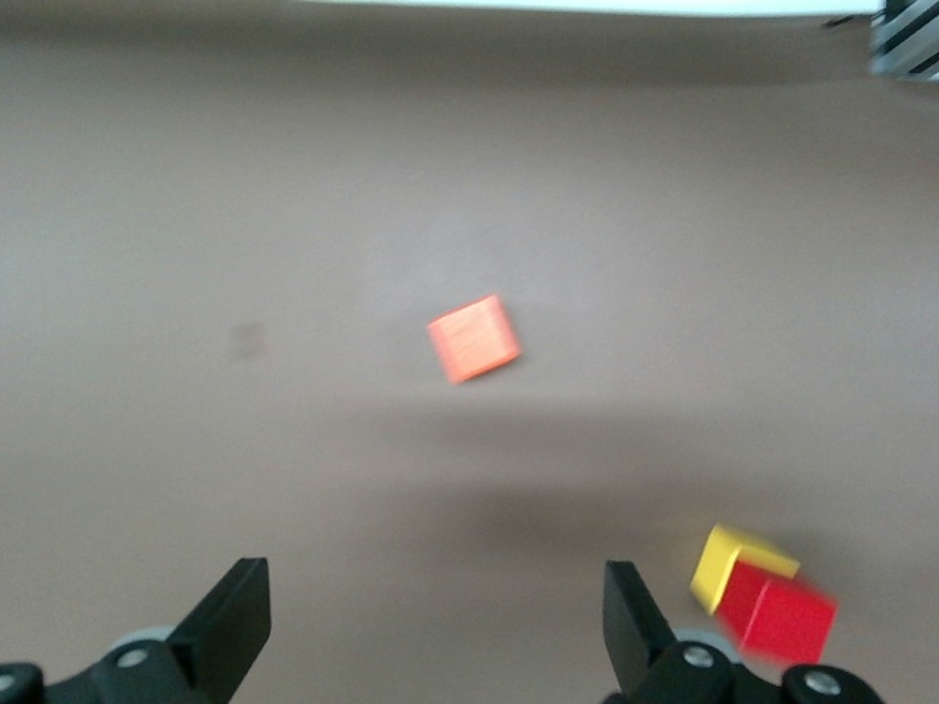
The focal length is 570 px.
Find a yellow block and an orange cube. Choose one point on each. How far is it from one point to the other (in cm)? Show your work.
Yellow block: pixel (732, 562), depth ≈ 41.9 cm
Orange cube: pixel (474, 336), depth ≈ 42.0 cm
Difference in the image plane ≈ 25.4 cm
Depth difference = 42.0 − 41.9 = 0.1 cm
Total distance = √(difference in the image plane² + depth difference²) = √(25.4² + 0.1²) = 25.4 cm
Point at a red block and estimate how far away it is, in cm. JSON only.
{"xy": [778, 613], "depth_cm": 36.9}
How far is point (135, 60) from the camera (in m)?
0.472
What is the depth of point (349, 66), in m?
0.463
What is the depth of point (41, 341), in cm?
48.6
